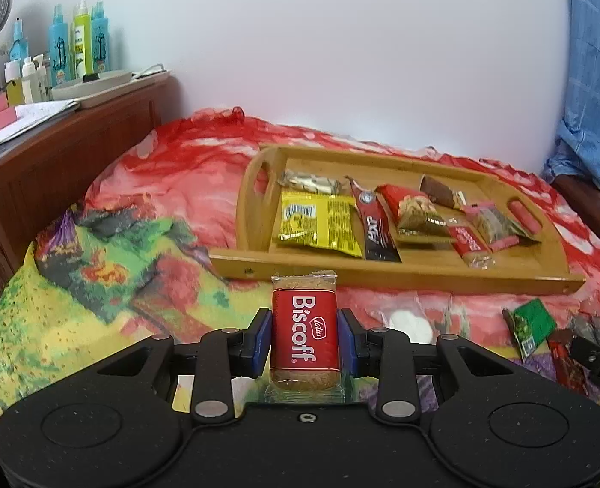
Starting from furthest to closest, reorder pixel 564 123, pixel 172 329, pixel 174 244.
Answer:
pixel 564 123, pixel 174 244, pixel 172 329

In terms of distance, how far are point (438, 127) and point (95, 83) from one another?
70.2 centimetres

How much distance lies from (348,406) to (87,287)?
0.879 feet

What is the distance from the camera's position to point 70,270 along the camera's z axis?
25.6cm

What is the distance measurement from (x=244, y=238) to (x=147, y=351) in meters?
0.172

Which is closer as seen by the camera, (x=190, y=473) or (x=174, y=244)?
(x=190, y=473)

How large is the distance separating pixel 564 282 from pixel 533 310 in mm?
74

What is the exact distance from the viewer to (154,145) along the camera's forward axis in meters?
0.540

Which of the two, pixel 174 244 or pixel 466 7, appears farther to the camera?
pixel 466 7

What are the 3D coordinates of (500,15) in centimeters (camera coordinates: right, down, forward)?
(44.1, -50.4, 46.2)

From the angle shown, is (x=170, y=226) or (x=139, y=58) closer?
(x=170, y=226)

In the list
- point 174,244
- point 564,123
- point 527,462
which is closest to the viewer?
point 527,462

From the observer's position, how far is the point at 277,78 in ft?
2.078

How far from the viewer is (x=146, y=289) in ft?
0.795

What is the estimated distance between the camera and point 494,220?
308 mm

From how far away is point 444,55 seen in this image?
552mm

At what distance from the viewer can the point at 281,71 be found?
2.043 feet

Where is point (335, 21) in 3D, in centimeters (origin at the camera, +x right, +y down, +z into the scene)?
(7.2, -46.2, 54.5)

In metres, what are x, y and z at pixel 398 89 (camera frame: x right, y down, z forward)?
(0.213, -0.335, 0.615)

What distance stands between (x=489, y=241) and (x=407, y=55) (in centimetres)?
47.9

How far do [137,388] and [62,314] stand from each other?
0.227 meters

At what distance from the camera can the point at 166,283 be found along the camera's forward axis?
24.7 centimetres

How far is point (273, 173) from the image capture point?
1.231 feet
